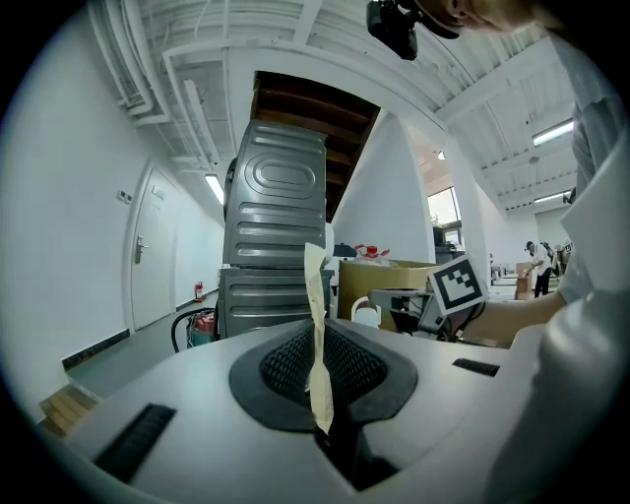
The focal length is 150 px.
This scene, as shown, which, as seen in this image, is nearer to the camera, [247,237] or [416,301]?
[416,301]

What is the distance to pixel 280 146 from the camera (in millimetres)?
713

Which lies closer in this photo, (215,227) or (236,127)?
(236,127)

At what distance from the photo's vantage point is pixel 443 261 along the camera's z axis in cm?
119.3

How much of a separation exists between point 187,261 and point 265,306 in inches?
118.45

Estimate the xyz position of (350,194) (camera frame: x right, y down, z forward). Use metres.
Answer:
(0.510, -0.773, 2.090)

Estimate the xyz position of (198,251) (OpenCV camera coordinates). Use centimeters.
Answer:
(-273.3, 11.5, 289.9)

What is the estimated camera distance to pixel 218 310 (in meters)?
0.571

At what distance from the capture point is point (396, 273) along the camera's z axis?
606 mm

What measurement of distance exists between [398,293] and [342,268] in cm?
82.6

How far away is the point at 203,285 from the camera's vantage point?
315.0cm

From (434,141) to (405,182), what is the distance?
1054 mm

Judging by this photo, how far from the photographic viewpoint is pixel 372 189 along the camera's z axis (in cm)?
162.8

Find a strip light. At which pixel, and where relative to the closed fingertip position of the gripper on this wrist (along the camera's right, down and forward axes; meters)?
(214, 187), offset (-1.908, -1.153, 2.216)

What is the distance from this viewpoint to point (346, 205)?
219.1 centimetres

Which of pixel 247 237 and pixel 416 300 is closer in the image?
pixel 416 300

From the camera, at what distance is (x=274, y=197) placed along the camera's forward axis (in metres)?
0.677

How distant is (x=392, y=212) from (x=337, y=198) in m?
0.965

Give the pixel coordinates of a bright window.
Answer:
(444,208)
